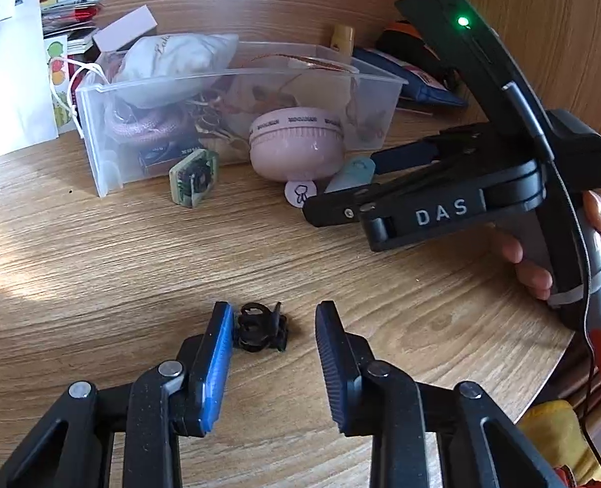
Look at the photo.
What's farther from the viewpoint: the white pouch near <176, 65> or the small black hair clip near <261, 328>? My answer is the white pouch.
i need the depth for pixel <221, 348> It's about 9 centimetres away.
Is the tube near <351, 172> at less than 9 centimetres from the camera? No
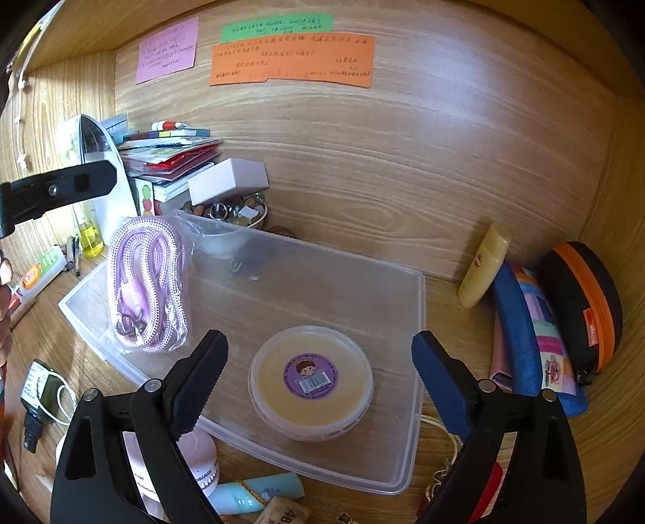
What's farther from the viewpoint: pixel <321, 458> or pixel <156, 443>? My answer is pixel <321, 458>.
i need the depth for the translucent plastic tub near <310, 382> It's about 12 centimetres away.
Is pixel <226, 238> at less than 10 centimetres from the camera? No
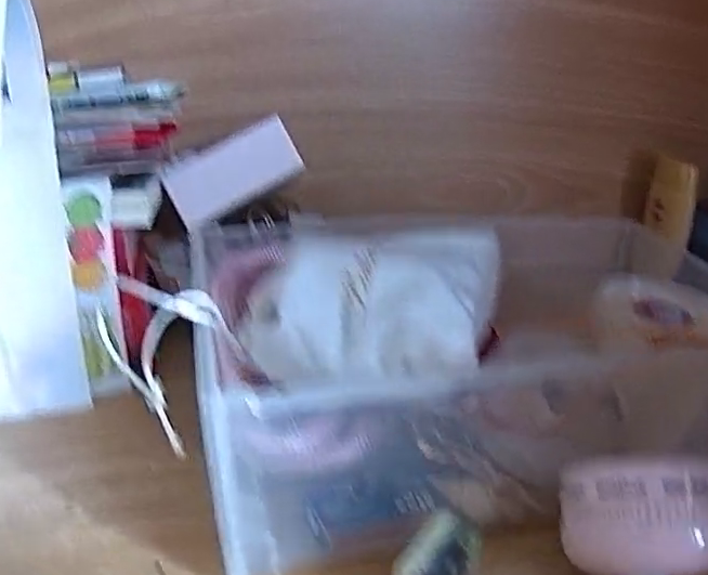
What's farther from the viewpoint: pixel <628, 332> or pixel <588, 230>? My answer is pixel <588, 230>.
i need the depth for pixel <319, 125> It's about 43 centimetres away.
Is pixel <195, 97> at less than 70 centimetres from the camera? Yes
